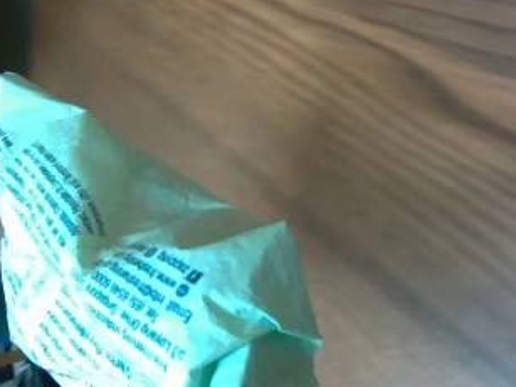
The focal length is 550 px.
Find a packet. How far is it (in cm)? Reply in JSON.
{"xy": [128, 283], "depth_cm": 8.6}
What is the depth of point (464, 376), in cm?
16.7
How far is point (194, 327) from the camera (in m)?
0.08
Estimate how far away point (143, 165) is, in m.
0.11
